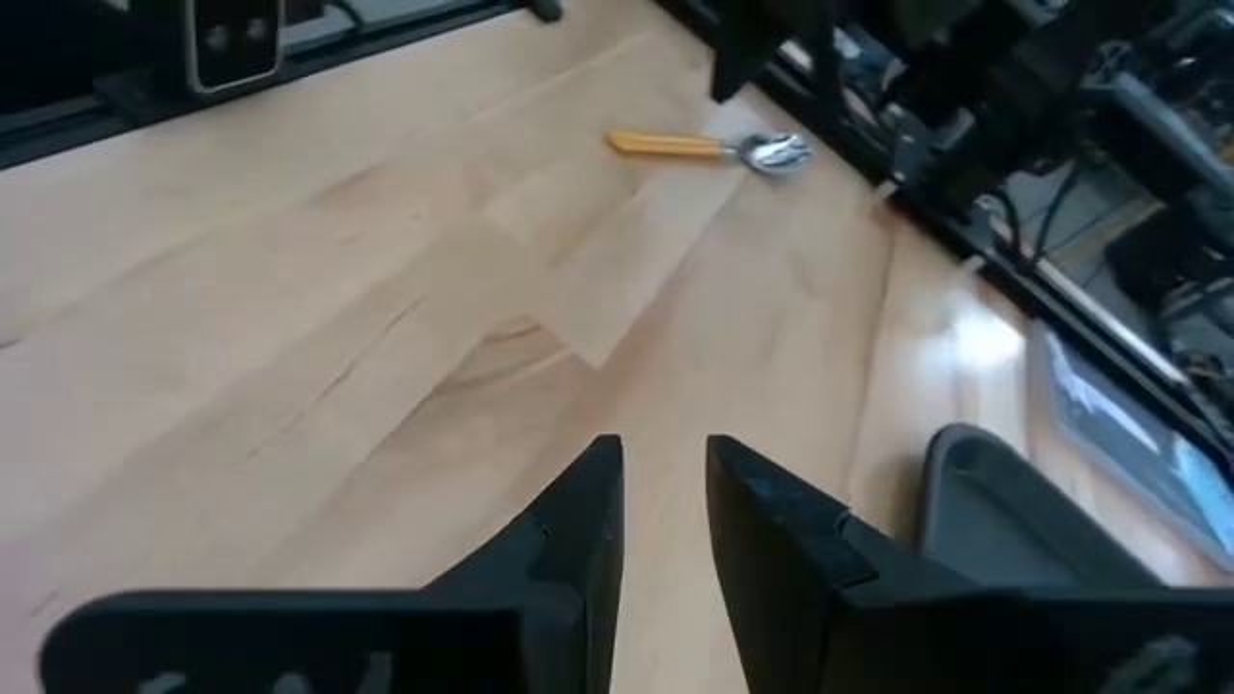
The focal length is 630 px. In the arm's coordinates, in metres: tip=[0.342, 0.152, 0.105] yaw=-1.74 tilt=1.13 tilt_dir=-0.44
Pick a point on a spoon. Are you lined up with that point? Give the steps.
Spoon: pixel (774, 153)
Going straight down, the gripper lands at: (459, 631)
Error right in the picture ≈ 0.181 m
Error up in the picture ≈ 0.368 m
Picture right, in the arm's axes = (cos(yaw), sin(yaw)) = (cos(-1.74), sin(-1.74)) = (-0.168, -0.986)
Picture up, in the arm's axes = (-sin(yaw), cos(yaw)) = (0.986, -0.168)
Move = error right × picture right + error up × picture up = 0.181 × (-0.168, -0.986) + 0.368 × (0.986, -0.168) = (0.332, -0.240) m
Target = tip + move = (0.342, 0.152) + (0.332, -0.240) = (0.674, -0.088) m
Distance to move = √(0.332² + (-0.240)²) = 0.410 m
Lined up (within 0.02 m)? 0.410 ≥ 0.02, so no
